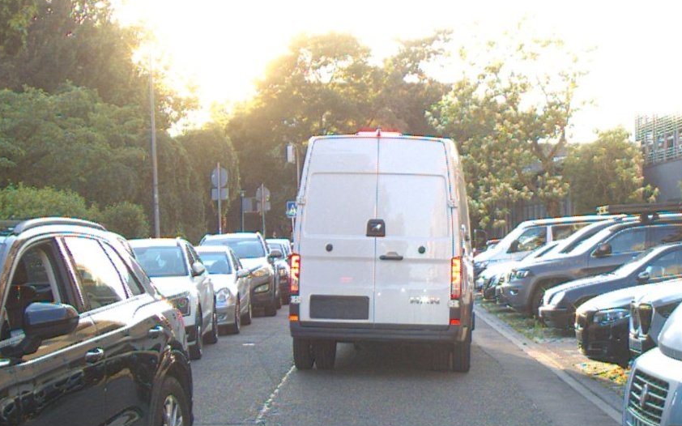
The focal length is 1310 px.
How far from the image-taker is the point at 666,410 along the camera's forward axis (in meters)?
6.80

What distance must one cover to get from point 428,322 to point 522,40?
54787 mm

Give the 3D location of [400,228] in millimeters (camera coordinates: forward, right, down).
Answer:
(14198, 653, 161)

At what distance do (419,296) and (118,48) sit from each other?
186ft

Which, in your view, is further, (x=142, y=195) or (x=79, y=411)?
(x=142, y=195)

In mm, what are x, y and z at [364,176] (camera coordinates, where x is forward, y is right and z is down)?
(14267, 266, -376)

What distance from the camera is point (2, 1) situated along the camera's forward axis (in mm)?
18590

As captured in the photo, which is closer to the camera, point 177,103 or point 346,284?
point 346,284

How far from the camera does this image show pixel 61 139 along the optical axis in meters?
42.0

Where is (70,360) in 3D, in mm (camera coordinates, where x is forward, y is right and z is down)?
(5995, -1225, 640)

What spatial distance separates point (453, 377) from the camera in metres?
14.3

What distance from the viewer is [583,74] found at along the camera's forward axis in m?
67.1

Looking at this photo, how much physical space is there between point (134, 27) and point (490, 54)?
19.5m

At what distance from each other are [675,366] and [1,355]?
3.56 meters

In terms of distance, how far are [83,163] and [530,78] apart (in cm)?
2966

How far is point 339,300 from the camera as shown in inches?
560

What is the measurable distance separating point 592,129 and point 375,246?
5647 centimetres

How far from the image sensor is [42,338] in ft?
18.7

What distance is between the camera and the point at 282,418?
36.6 ft

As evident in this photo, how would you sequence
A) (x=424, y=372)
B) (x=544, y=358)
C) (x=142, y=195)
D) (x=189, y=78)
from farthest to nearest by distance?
1. (x=189, y=78)
2. (x=142, y=195)
3. (x=544, y=358)
4. (x=424, y=372)

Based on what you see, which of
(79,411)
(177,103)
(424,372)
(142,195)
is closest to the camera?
(79,411)

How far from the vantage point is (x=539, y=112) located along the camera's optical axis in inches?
2651
